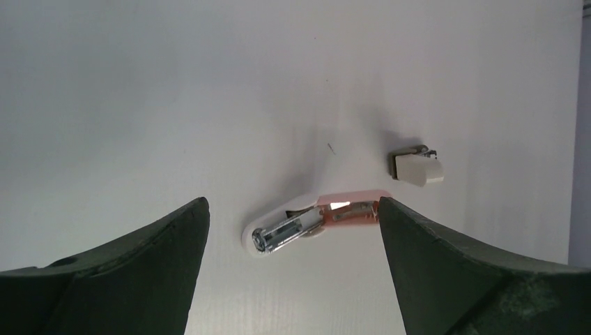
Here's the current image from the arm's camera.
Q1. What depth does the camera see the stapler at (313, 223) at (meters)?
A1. Seen from the camera, the stapler at (313, 223) lies at a depth of 0.229 meters.

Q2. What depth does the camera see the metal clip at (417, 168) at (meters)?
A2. Seen from the camera, the metal clip at (417, 168) lies at a depth of 0.258 meters.

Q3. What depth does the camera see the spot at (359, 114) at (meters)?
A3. Seen from the camera, the spot at (359, 114) lies at a depth of 0.283 meters.

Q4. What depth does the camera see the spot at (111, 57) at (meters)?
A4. Seen from the camera, the spot at (111, 57) lies at a depth of 0.174 meters.

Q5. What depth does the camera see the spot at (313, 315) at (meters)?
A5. Seen from the camera, the spot at (313, 315) lies at a depth of 0.262 meters.

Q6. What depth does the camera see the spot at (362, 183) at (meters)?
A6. Seen from the camera, the spot at (362, 183) lies at a depth of 0.289 meters.

